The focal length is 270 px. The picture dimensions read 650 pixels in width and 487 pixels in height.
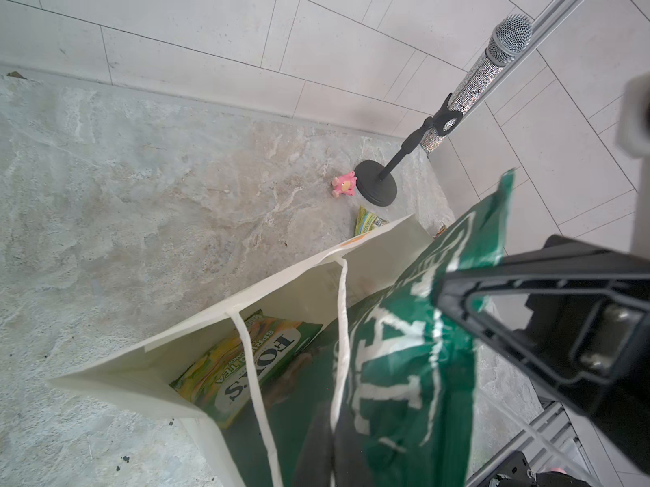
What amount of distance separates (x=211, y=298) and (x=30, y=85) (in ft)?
1.243

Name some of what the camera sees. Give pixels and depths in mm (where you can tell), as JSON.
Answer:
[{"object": "small pink toy", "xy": [344, 183], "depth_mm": 559}, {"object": "large dark green chips bag", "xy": [413, 362]}]

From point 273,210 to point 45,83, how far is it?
359 millimetres

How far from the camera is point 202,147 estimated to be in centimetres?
48.3

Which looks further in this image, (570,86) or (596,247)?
(570,86)

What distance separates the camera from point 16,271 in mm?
304

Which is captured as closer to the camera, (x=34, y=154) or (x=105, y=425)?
(x=105, y=425)

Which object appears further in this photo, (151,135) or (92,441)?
(151,135)

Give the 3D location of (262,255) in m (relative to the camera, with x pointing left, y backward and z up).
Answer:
(0.102, -0.443, -0.020)

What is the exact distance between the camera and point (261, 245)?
45.0 cm

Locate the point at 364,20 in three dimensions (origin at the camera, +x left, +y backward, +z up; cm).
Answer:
(-7.3, -51.9, 38.1)

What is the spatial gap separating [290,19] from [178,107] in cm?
23.9

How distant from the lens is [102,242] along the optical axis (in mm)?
353

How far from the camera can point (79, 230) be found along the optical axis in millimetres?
348

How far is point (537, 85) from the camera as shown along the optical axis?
2.074 ft

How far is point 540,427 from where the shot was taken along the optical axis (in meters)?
0.545

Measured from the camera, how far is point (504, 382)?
56.3 centimetres

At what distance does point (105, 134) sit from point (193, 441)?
417 mm
